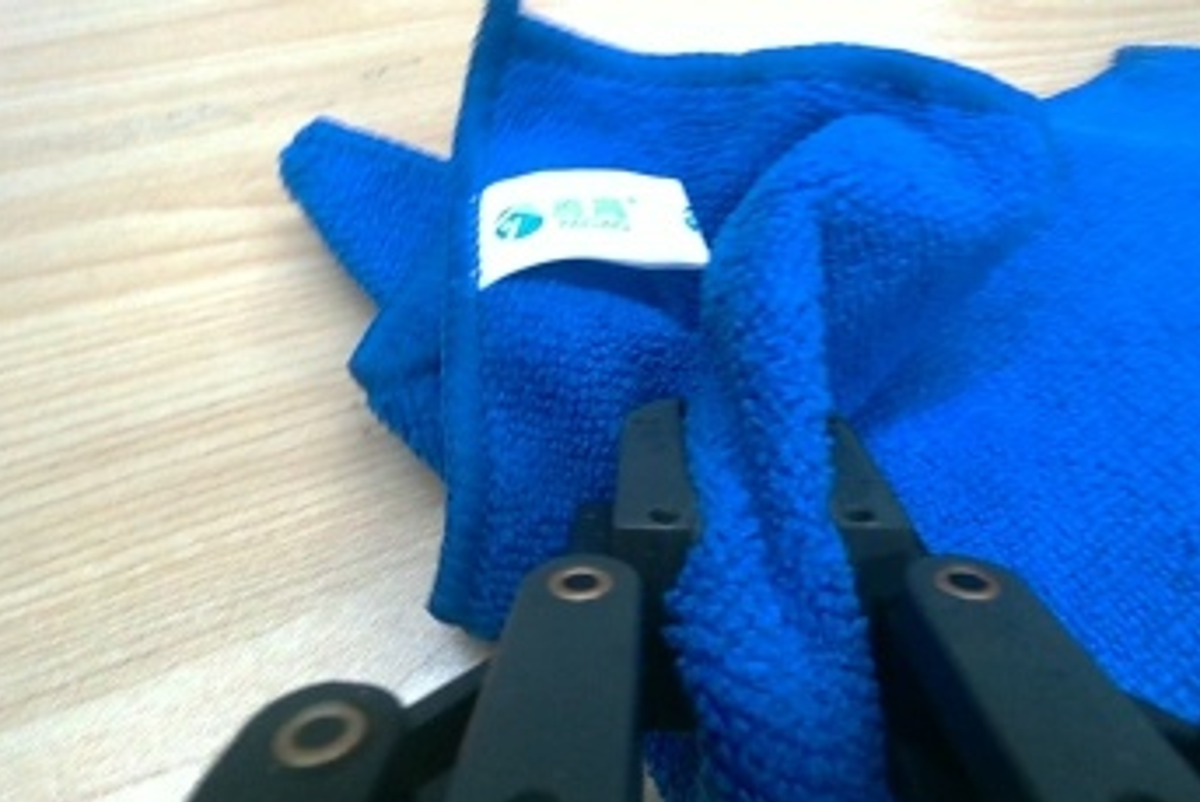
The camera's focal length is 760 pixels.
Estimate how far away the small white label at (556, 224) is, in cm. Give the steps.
True size ≈ 3.2 cm
Endpoints: (476, 231), (689, 213)
Size in the image = √((689 - 476)² + (231 - 213)²) = 214 px
Distance = focal length × true size / size in the image = 760 × 3.2 / 214 = 11.4 cm
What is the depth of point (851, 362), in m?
0.102
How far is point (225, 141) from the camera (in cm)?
16.7
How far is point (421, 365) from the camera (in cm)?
10.7
